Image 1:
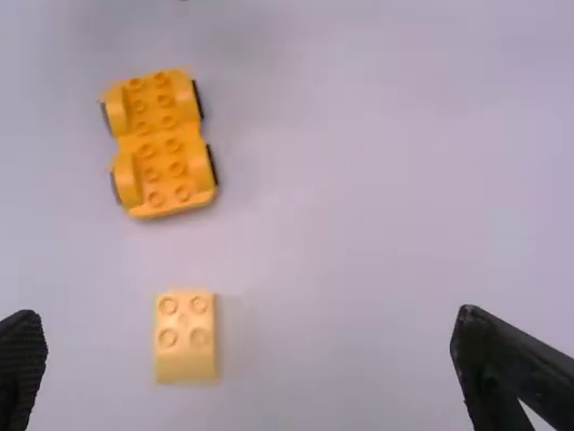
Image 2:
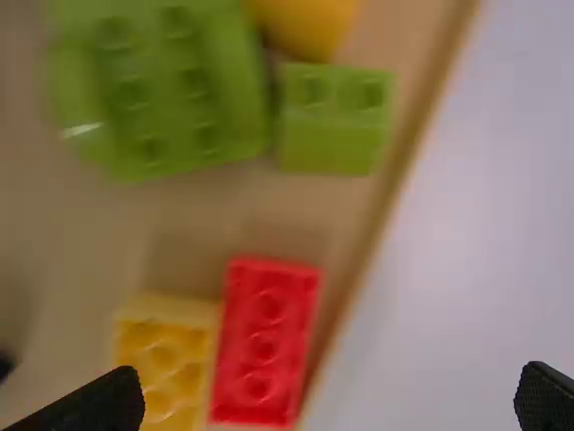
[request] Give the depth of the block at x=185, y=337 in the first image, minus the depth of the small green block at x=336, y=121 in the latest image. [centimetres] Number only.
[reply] 10.1
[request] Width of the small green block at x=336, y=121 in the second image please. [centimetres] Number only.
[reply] 3.4
